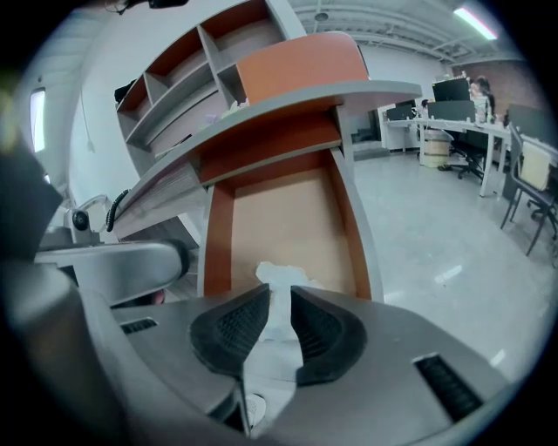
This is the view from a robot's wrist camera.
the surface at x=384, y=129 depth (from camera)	215.4 centimeters
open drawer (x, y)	x=288, y=214
